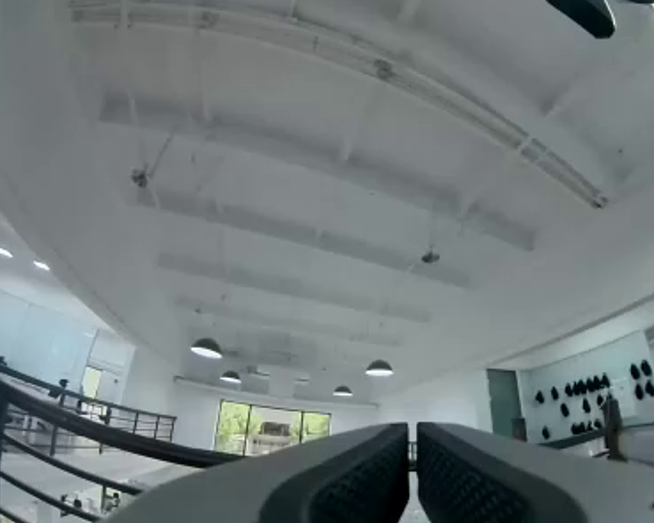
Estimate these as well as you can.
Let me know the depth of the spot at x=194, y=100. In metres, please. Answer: 2.52 m.
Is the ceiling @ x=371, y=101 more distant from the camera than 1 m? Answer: Yes.
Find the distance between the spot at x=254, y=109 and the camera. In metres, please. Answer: 2.54 m.
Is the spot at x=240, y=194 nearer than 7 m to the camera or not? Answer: Yes.
